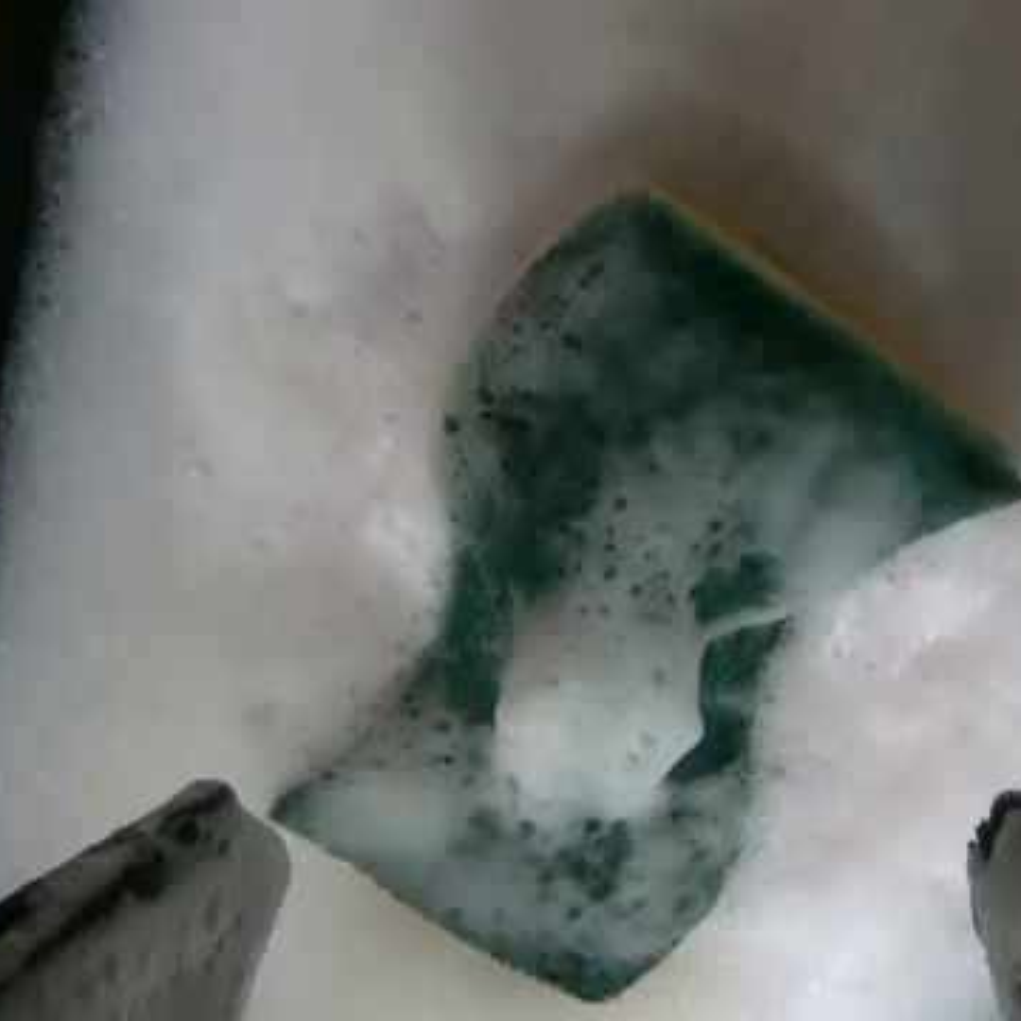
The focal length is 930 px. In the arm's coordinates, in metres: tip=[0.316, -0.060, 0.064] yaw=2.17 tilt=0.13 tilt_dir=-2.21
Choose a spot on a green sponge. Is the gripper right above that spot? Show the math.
Green sponge: at (662, 571)
Where the gripper would land: (619, 631)
Offset right in the picture ≈ 0.006 m
Offset up in the picture ≈ 0.010 m
Picture right, in the arm's axes = (cos(yaw), sin(yaw)) = (cos(2.17), sin(2.17)) = (-0.564, 0.826)
Picture up, in the arm's axes = (-sin(yaw), cos(yaw)) = (-0.826, -0.564)
Move = offset right × picture right + offset up × picture up = 0.006 × (-0.564, 0.826) + 0.010 × (-0.826, -0.564) = (-0.012, -0.001) m
Target = tip + move = (0.316, -0.060) + (-0.012, -0.001) = (0.304, -0.061) m
Distance to move = √((-0.012)² + (-0.001)²) = 0.012 m
Lined up (within 0.02 m)? 0.012 < 0.02, so yes
